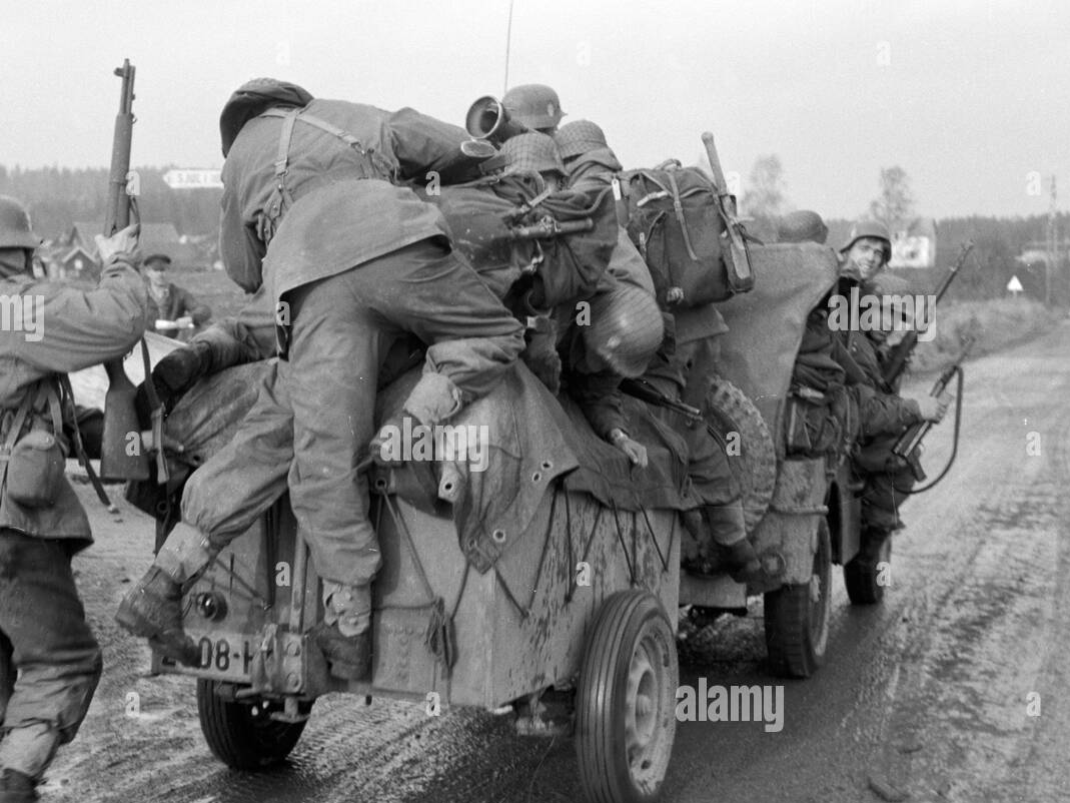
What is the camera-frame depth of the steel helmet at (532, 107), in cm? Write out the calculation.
Edge pixels: (503, 107), (561, 107)
Physical span parallel to the image plane ≈ 27.0 cm
Span in the image = 561 − 503 = 58 px
Focal length ≈ 1460 px
Depth = focal length × physical span ÷ span in the image = 1460 × 27.0 ÷ 58 = 679.7 cm
